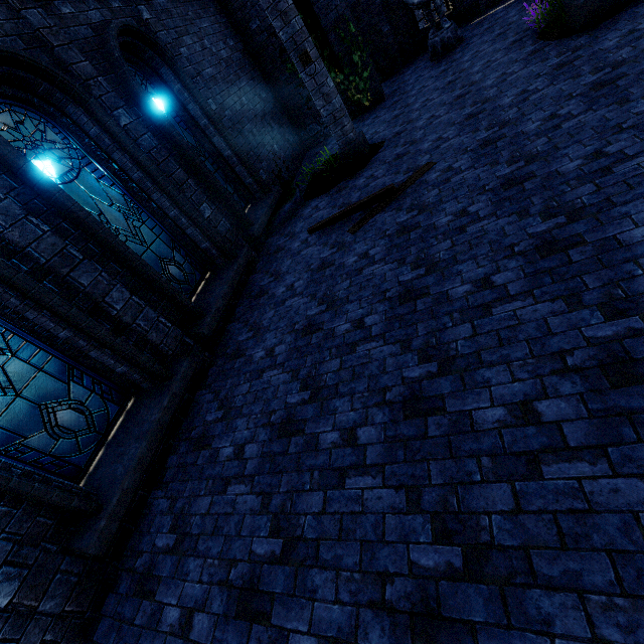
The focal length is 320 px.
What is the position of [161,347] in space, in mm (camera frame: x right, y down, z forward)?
(-2459, 393, 4934)

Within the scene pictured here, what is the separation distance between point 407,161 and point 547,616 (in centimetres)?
692

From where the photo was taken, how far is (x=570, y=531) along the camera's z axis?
1.87 m

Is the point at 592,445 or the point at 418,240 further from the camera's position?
the point at 418,240

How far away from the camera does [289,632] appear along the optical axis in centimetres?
233

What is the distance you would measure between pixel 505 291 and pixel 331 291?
246 cm

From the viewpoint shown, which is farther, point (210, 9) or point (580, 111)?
point (210, 9)

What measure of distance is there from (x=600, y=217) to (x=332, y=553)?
3.92 m

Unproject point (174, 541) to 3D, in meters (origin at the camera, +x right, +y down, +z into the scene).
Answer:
(-1.60, 2.38, 3.48)

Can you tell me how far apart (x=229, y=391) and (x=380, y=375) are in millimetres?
2452

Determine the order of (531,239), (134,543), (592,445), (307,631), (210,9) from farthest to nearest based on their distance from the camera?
1. (210,9)
2. (134,543)
3. (531,239)
4. (307,631)
5. (592,445)

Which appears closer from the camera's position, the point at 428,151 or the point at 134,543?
the point at 134,543

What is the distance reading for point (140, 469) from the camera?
3863 millimetres

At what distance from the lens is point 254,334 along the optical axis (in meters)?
5.47

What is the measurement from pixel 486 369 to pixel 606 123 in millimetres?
3757

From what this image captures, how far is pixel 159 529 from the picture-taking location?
3.73m

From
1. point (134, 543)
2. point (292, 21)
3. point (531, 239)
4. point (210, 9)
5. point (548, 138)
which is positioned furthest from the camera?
point (210, 9)

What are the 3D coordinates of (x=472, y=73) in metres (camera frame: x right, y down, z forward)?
(3.66, -6.03, 7.83)

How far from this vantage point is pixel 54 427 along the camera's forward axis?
3.92 meters

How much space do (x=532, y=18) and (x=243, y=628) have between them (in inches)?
445

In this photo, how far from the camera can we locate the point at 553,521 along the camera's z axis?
6.36ft

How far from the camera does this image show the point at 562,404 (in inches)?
90.9

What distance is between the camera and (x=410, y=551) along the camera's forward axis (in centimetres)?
224
